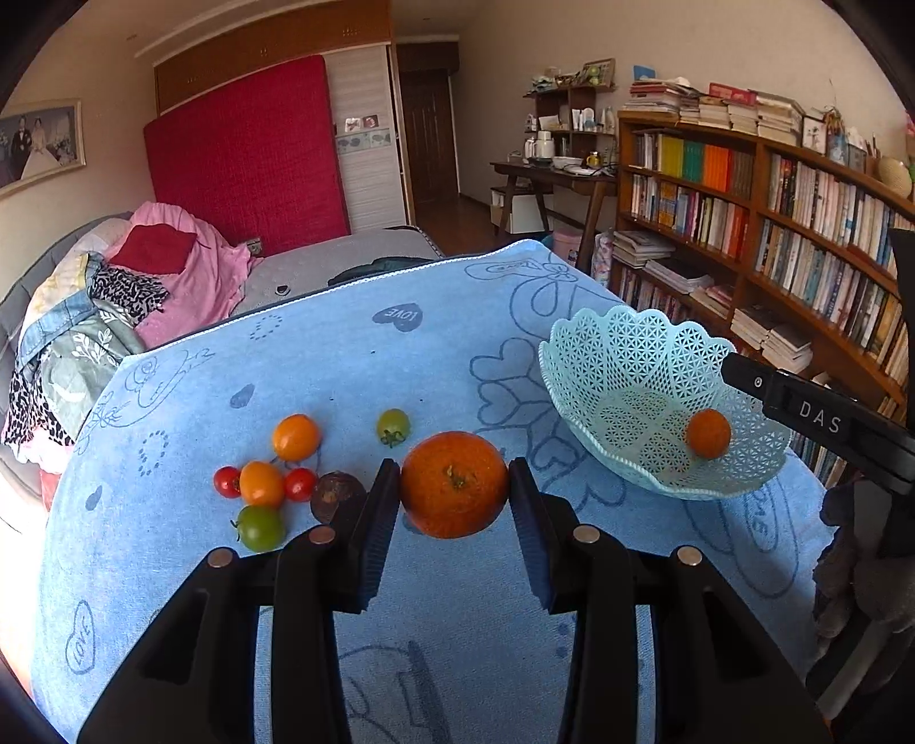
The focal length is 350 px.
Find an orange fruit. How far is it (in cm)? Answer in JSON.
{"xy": [452, 476], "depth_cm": 10.7}
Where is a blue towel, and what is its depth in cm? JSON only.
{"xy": [456, 655], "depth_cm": 15.3}
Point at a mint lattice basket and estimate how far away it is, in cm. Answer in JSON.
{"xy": [627, 378], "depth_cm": 30.4}
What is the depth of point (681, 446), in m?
0.237
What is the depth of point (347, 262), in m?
1.653
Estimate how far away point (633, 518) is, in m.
0.203
